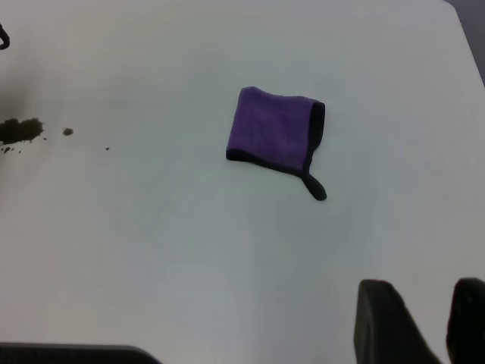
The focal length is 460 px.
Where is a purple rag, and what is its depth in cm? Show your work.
Location: (273, 130)
Opposite edges: (231, 129), (315, 149)
Apparent size = √((315 - 231)² + (149 - 129)²) = 86 px
Real size ≈ 11.0 cm
Distance from the camera = focal length × real size / apparent size = 460 × 11.0 / 86 = 58.8 cm
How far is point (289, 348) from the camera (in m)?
0.46
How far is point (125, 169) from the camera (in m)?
0.58
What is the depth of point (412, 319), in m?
0.48
